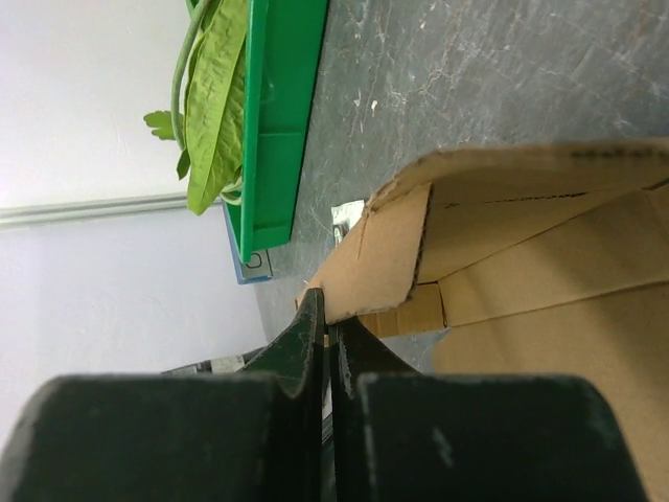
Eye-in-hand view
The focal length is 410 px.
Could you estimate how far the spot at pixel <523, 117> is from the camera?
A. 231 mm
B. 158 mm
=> B
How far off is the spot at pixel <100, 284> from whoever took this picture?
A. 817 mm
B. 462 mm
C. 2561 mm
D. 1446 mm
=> A
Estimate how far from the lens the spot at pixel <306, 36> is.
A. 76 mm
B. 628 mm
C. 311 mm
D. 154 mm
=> C
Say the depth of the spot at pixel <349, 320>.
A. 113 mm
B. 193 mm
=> A
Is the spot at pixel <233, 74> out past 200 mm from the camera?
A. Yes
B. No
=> A
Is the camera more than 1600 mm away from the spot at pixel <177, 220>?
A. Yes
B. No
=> B
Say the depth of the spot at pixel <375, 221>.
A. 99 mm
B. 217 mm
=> A
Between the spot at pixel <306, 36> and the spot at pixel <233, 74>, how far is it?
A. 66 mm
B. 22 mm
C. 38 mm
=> A
